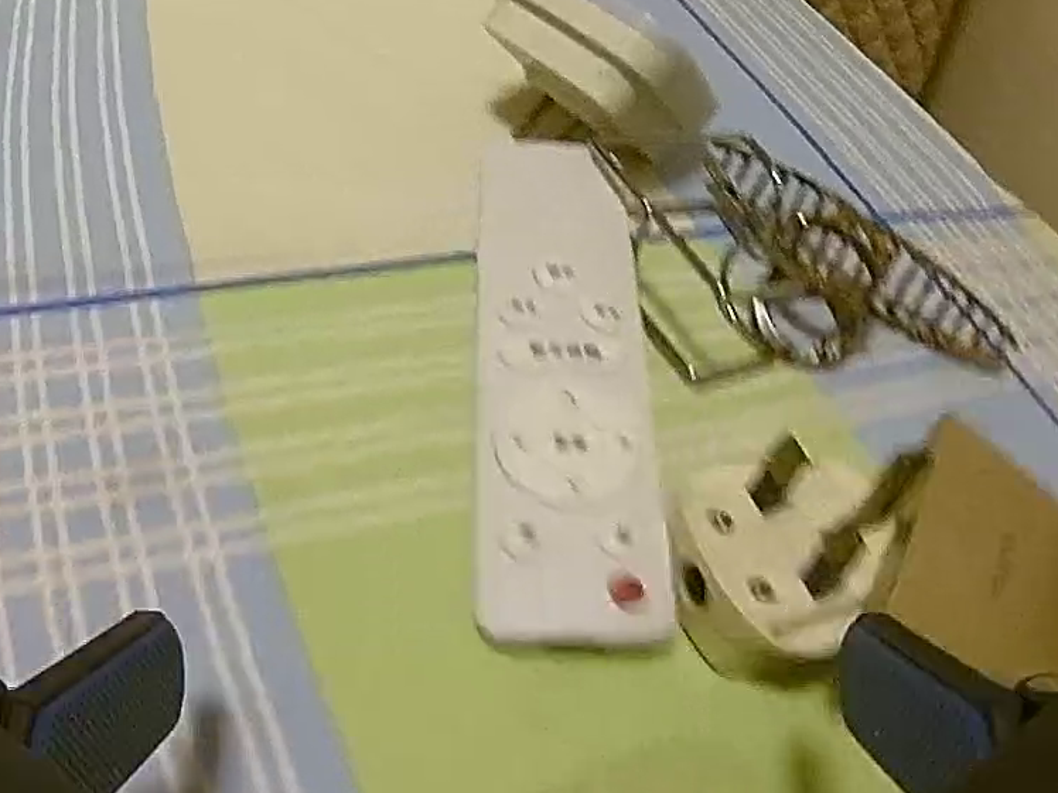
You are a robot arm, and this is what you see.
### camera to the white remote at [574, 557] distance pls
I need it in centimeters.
approx. 20.6cm

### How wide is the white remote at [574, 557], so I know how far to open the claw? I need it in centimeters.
approx. 3.8cm

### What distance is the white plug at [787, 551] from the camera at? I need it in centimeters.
approx. 21.8cm

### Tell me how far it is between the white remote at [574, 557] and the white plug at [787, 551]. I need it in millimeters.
approx. 47mm

